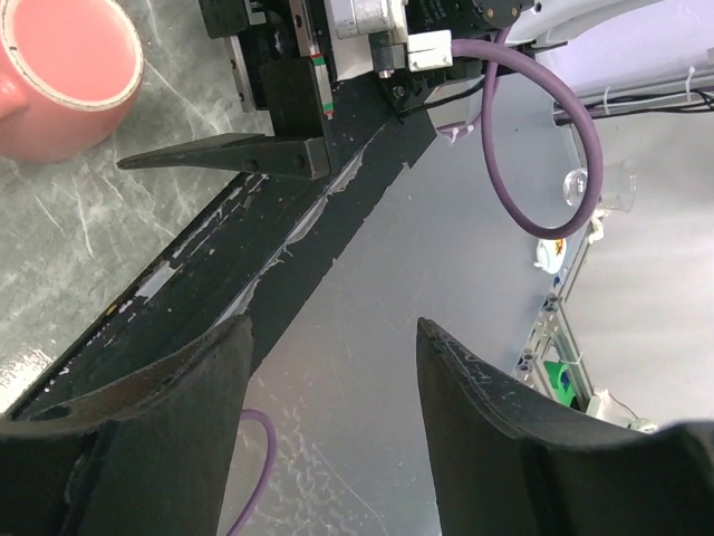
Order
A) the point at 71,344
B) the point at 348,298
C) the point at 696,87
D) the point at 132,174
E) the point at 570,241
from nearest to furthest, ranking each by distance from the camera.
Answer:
the point at 71,344, the point at 132,174, the point at 348,298, the point at 696,87, the point at 570,241

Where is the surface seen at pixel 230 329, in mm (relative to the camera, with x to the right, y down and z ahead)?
(-33, 16, 127)

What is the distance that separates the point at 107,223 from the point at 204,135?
0.098 meters

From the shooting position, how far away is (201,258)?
0.364 m

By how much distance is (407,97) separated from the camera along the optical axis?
19.70 inches

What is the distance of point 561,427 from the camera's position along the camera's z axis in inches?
2.69

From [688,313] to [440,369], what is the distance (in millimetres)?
1426

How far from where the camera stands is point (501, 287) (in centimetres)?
69.4

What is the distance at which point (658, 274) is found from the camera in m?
1.162

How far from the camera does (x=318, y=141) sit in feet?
0.829

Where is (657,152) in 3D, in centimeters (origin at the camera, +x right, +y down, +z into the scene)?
(55.8, -21.4, 89.2)

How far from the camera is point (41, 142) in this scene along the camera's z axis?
0.238 metres

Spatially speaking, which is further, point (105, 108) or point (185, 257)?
point (185, 257)

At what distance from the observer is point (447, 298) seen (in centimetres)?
59.7

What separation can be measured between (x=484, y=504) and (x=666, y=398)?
188.9 centimetres

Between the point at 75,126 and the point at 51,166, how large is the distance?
0.269 feet

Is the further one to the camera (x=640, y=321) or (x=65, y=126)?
(x=640, y=321)

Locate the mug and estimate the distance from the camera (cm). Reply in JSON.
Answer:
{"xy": [37, 78], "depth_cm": 20.4}
